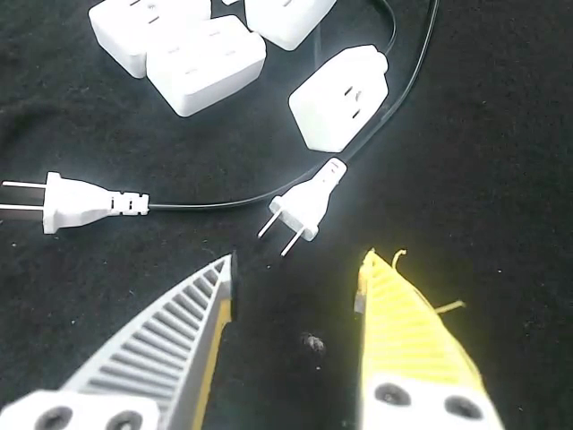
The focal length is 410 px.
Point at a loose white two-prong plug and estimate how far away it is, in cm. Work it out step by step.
Location: (304, 209)
Edge pixels: (283, 194), (324, 213)
Apparent size = √((324 - 283)² + (213 - 194)²) = 45 px
Real size ≈ 2.0 cm
Distance = focal length · real size / apparent size = 410 · 2.0 / 45 = 18.2 cm
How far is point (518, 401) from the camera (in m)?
0.179
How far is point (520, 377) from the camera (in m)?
0.182
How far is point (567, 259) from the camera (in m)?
0.206
